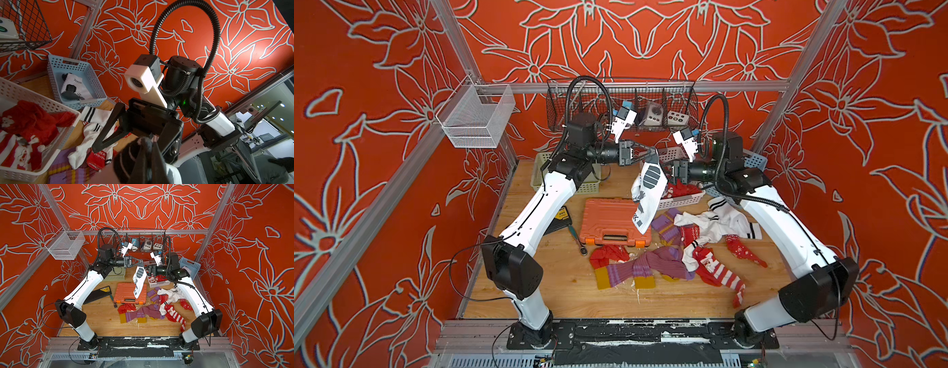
Input: Looking at this photo, what's the depth of the blue basket at (70, 61)? Reply in plain English.
Output: It's about 60.6 centimetres away.
Input: Report the depth value at point (86, 112). Reply in plain English.
Output: Roughly 50.4 centimetres from the viewpoint.
Input: What's the camera's distance to point (250, 161)? Reply in plain English.
Output: That's 61.6 centimetres.
